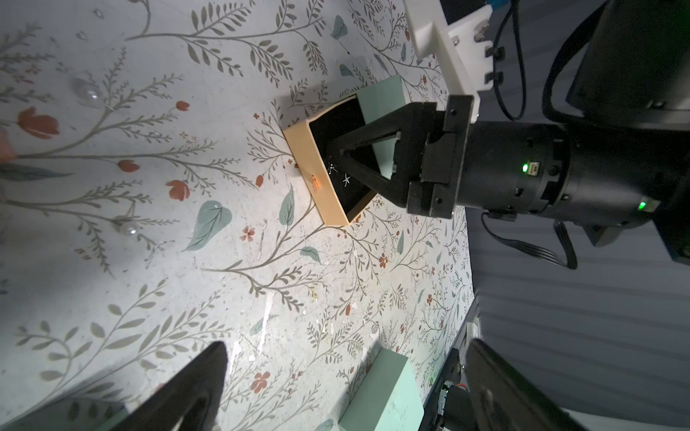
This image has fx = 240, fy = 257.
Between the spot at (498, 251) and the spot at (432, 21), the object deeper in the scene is the spot at (498, 251).
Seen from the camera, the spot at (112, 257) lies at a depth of 11.9 cm.
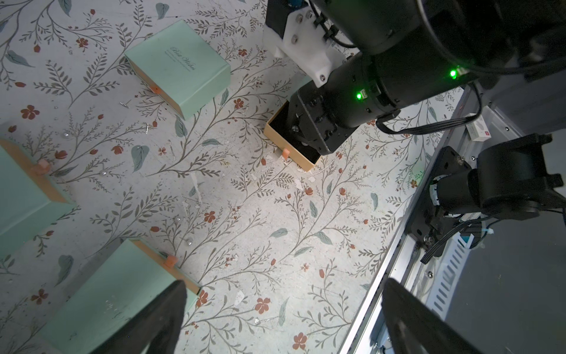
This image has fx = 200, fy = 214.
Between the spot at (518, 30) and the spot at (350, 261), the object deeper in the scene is the spot at (350, 261).
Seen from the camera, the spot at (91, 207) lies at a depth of 22.5 cm.
